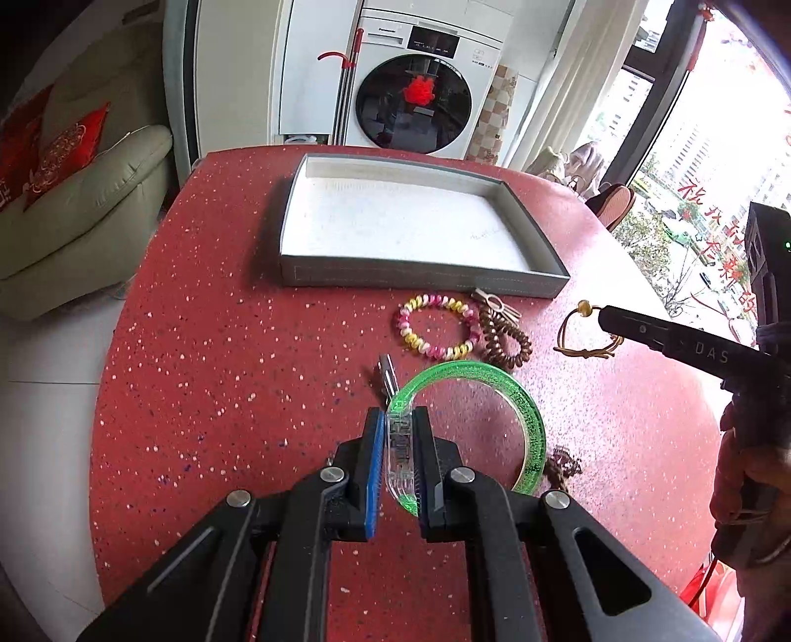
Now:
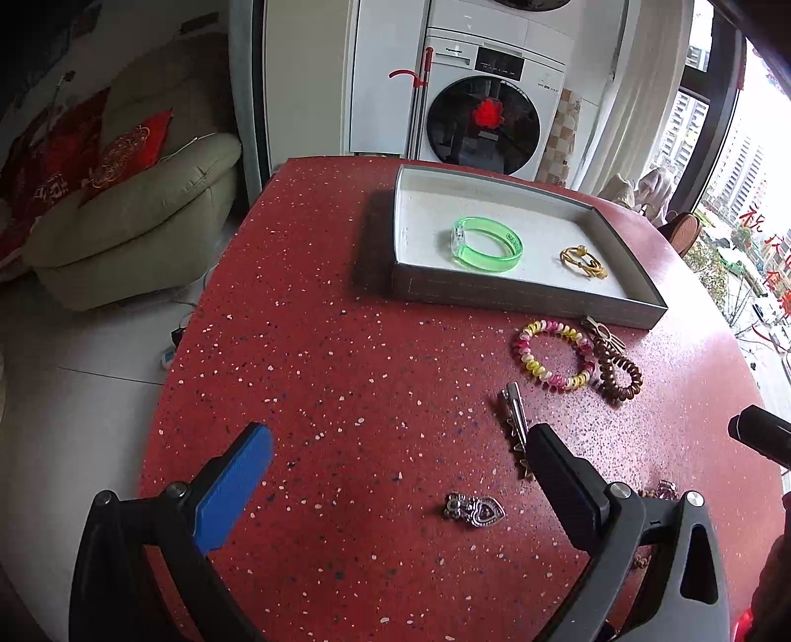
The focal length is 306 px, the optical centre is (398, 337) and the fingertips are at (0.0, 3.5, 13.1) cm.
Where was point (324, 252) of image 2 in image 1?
[228, 246]
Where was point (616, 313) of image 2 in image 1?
[510, 285]
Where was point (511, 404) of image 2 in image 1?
[384, 375]
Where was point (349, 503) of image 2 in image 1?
[246, 468]
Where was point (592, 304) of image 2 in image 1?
[482, 278]
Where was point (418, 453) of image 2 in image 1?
[300, 421]
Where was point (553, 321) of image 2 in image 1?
[438, 295]
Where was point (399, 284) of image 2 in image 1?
[287, 272]
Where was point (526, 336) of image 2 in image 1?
[406, 311]
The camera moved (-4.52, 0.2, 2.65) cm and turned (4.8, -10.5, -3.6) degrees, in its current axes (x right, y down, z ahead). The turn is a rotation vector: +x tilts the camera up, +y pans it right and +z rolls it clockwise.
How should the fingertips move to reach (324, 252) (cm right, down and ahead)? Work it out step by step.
Match in image 1: (228, 246)
Lens distortion: too large to triangulate
Depth ~ 27.4 cm
Right of the camera ~ -7.0 cm
Down from the camera ~ -8.1 cm
Offset = (right, down, depth) - fingertips = (-7.0, -8.1, 27.4) - (0.0, 3.5, 13.1) = (-7.0, -11.6, 14.3) cm
If I closed now, would that point be between the fingertips? no
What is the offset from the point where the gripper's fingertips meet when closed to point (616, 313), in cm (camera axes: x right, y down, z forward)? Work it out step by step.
Match in image 1: (510, 285)
Lens distortion: too large to triangulate
Depth ~ 23.8 cm
Right of the camera ~ 20.8 cm
Down from the camera ~ -2.3 cm
Offset = (right, down, depth) - fingertips = (20.8, -2.3, 23.8) - (0.0, 3.5, 13.1) = (20.8, -5.8, 10.7) cm
If I closed now, would that point be between the fingertips? no
